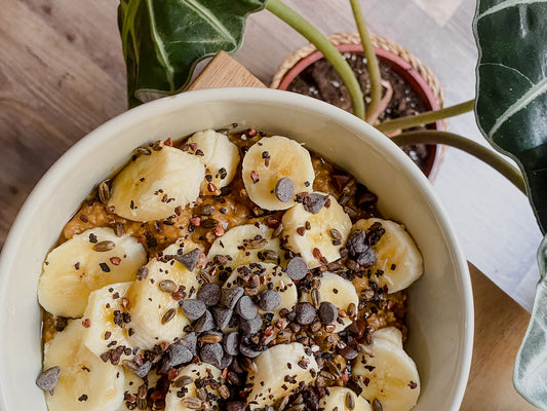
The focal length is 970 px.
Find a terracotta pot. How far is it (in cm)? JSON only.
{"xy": [404, 75], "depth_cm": 78.3}
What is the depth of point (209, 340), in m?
0.59
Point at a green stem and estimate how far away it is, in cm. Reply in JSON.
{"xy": [467, 149], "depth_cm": 65.5}
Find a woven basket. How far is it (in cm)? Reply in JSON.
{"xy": [375, 43], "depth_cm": 76.8}
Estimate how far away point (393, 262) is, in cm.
60.7
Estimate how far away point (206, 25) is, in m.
0.62
